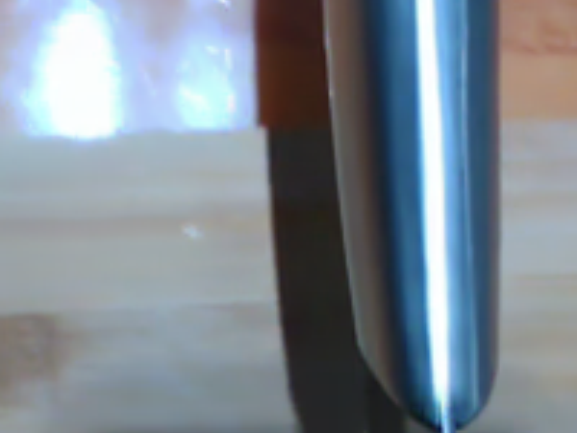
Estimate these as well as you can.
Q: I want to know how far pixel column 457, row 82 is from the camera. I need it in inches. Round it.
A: 7 in
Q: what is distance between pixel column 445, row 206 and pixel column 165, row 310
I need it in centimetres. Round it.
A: 10 cm
